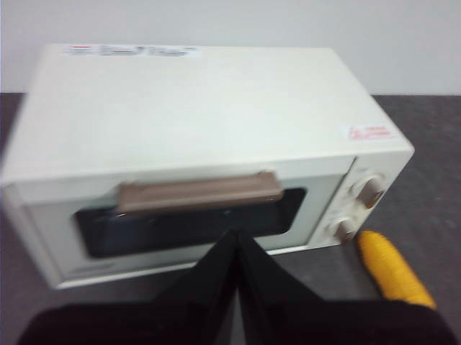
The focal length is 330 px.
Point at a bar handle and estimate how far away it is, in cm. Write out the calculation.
Location: (198, 192)
Opposite edges: (116, 200), (281, 187)
Size in the image = √((281 − 116)² + (200 − 187)²) = 166 px
True size ≈ 13.4 cm
Distance from the camera = focal length × true size / size in the image = 330 × 13.4 / 166 = 26.6 cm
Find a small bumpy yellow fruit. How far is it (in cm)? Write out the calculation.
Location: (392, 267)
Opposite edges: (377, 286), (407, 264)
Size in the image = √((407 − 377)² + (286 − 264)²) = 37 px
True size ≈ 5.0 cm
Distance from the camera = focal length × true size / size in the image = 330 × 5.0 / 37 = 44.6 cm
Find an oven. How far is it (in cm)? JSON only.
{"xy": [201, 122], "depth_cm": 31.0}
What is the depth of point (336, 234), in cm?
42.7
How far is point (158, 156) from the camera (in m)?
0.271
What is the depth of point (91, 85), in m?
0.330
